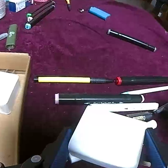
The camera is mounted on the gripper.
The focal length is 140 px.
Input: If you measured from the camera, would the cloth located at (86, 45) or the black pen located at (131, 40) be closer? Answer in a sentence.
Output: Between the cloth located at (86, 45) and the black pen located at (131, 40), the one closer to the camera is the cloth.
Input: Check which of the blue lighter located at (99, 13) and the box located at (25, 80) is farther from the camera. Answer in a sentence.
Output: Depth comparison of the blue lighter located at (99, 13) and the box located at (25, 80): the farther is the blue lighter.
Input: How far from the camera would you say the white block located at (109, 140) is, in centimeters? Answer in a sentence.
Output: The distance from the camera to the white block located at (109, 140) is 11 centimeters.
